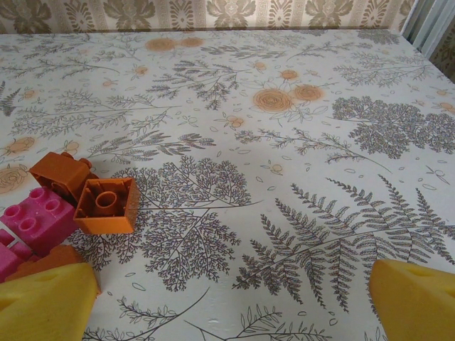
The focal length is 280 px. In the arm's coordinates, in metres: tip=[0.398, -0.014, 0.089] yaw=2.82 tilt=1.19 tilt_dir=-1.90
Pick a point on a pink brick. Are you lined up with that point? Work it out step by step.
Pink brick: pixel (39, 220)
Where the gripper would land if lowered vertically: (231, 331)
Error right in the image ≈ -0.117 m
Error up in the image ≈ 0.056 m
Image right, in the arm's axes = (cos(yaw), sin(yaw)) = (cos(2.82), sin(2.82)) = (-0.949, 0.316)
Image up, in the arm's axes = (-sin(yaw), cos(yaw)) = (-0.316, -0.949)
Move = error right × image right + error up × image up = -0.117 × (-0.949, 0.316) + 0.056 × (-0.316, -0.949) = (0.093, -0.090) m
Target = tip + move = (0.398, -0.014) + (0.093, -0.090) = (0.491, -0.104) m
Distance to move = √(0.093² + (-0.090)²) = 0.129 m
Lined up (within 0.02 m)? 0.129 ≥ 0.02, so no
